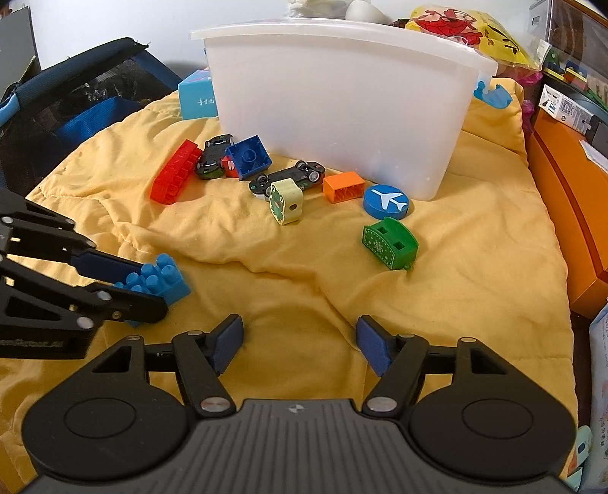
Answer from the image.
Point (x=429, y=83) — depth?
0.155 meters
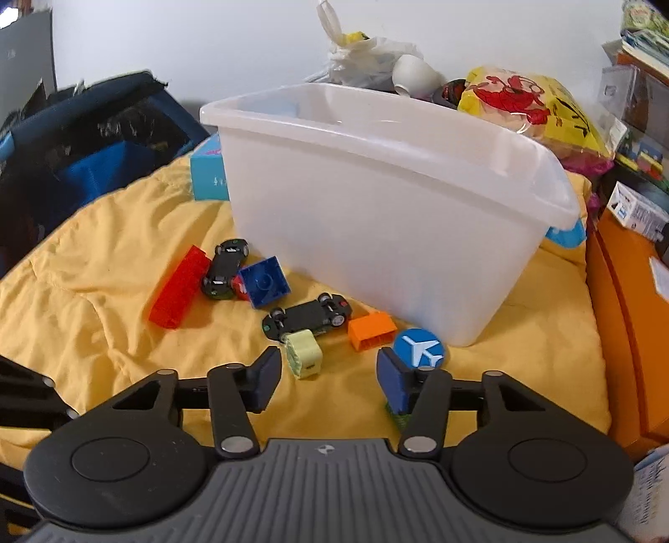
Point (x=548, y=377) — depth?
0.195 meters
